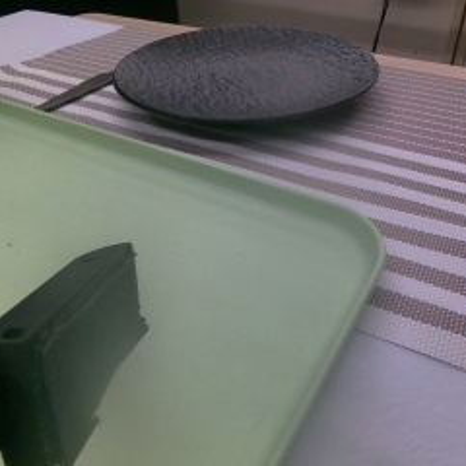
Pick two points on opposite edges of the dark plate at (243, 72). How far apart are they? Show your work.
Physical size ≈ 20.0 cm
Edges: (115, 74), (377, 74)
Apparent size = 377 - 115 = 262 px
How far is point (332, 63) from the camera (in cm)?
35.8
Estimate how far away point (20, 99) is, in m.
0.341
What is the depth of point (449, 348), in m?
0.161
